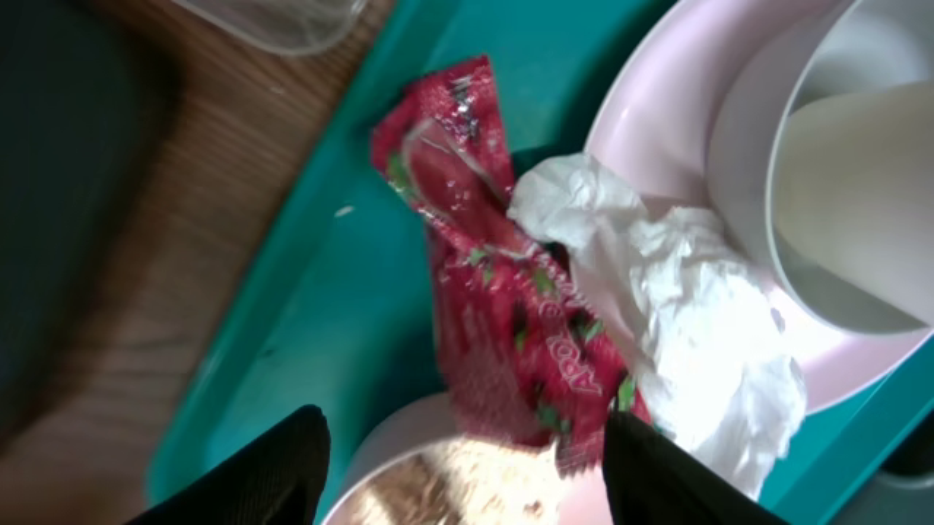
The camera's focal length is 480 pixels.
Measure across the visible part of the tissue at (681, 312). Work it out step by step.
Physical size ≈ 12.2 cm
Edges: (571, 156), (782, 455)
Size in the image = √((782 - 571)² + (455 - 156)²) = 366 px
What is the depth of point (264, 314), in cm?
17.2
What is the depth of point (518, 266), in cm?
16.1
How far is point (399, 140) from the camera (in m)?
0.15
